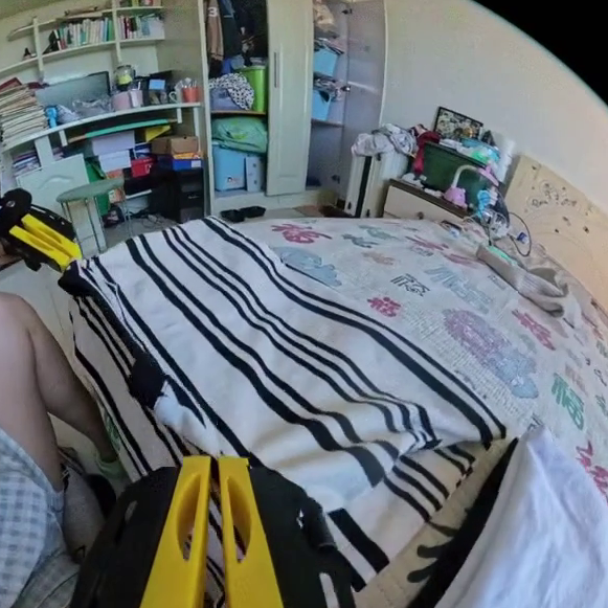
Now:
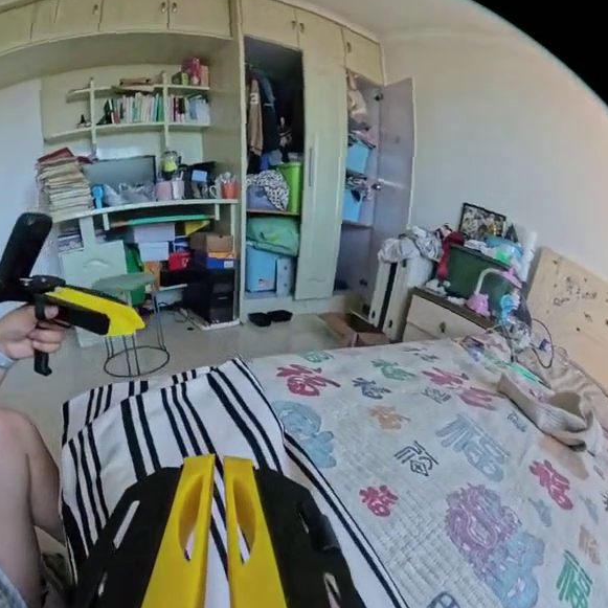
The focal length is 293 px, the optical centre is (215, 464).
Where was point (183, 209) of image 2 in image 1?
[143, 116]
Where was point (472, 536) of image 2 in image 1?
[469, 338]
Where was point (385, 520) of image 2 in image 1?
[394, 320]
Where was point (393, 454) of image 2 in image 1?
[390, 280]
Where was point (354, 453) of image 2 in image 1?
[356, 278]
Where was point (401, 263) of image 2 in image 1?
[375, 156]
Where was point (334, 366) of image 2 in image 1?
[323, 226]
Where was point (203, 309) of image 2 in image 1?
[172, 212]
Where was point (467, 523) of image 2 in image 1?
[463, 330]
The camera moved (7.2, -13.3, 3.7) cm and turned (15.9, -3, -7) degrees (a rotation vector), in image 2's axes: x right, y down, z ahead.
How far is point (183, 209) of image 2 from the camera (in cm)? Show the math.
Same point in image 1: (143, 116)
Lens distortion: too large to triangulate
Depth ≈ 142.1 cm
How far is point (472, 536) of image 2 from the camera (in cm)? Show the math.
Same point in image 1: (469, 338)
Lens distortion: too large to triangulate
Depth ≈ 27.1 cm
